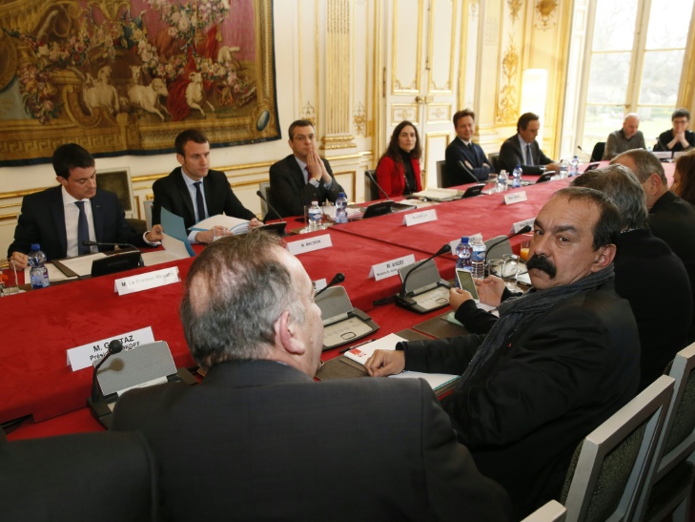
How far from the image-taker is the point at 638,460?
123cm

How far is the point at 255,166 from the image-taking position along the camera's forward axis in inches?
215

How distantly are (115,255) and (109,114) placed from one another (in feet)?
8.53

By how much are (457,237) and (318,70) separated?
3.57m

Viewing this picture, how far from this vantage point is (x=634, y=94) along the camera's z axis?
7.73 m

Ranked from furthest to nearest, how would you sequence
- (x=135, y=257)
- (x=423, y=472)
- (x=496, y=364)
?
(x=135, y=257), (x=496, y=364), (x=423, y=472)

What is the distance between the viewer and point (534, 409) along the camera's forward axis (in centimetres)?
113

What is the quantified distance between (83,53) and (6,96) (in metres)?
0.64

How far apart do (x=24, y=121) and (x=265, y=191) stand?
6.20 ft

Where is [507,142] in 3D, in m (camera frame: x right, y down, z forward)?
(1.58, -1.17, 5.42)

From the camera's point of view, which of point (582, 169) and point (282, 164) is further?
point (582, 169)

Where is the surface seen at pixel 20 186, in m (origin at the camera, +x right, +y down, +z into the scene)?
(-2.46, -0.56, 4.15)

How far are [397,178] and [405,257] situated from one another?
7.78ft

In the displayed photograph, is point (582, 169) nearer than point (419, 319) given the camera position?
No

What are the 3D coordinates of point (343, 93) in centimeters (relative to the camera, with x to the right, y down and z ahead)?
(-4, -180, 589)

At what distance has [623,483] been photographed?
1231 mm

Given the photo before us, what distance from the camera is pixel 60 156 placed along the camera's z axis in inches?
106

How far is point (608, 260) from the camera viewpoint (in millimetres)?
1397

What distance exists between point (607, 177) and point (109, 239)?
8.11 ft

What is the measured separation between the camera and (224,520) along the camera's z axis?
0.74m

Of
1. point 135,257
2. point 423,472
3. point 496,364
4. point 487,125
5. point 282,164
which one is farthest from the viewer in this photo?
point 487,125

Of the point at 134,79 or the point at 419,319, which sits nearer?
the point at 419,319

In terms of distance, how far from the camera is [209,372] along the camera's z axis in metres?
0.84
